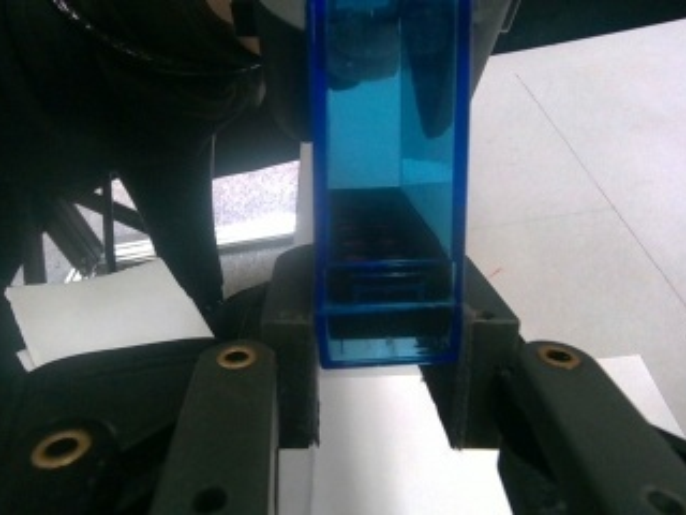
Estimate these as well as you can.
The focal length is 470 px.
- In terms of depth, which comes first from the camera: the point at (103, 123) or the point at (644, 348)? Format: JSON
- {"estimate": "point at (644, 348)"}
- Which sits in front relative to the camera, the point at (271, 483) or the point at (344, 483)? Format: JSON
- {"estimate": "point at (271, 483)"}
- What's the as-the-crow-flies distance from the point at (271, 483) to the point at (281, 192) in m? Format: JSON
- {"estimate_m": 1.523}
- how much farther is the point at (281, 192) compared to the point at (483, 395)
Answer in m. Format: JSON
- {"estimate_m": 1.462}
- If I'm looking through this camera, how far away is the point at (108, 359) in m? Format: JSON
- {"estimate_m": 0.245}
